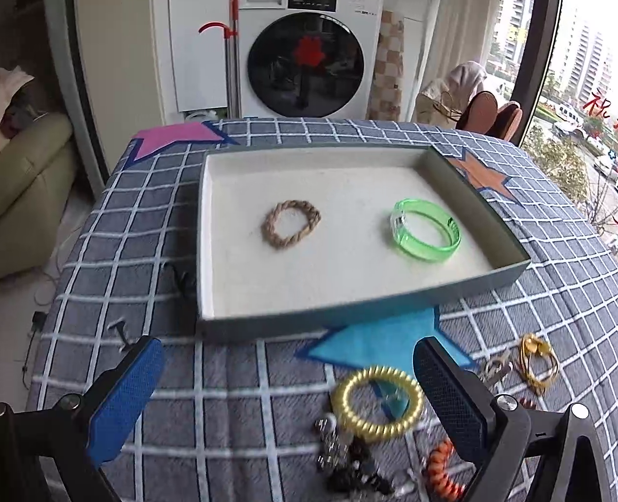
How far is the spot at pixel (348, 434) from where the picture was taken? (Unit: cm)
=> 15.1 centimeters
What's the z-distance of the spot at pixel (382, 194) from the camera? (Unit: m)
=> 0.322 meters
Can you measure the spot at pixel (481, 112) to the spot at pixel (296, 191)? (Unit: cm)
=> 82.2 centimeters
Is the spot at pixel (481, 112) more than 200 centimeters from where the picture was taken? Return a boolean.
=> false
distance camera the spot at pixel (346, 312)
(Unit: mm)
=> 190 millimeters
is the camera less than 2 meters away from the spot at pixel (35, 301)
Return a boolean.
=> true
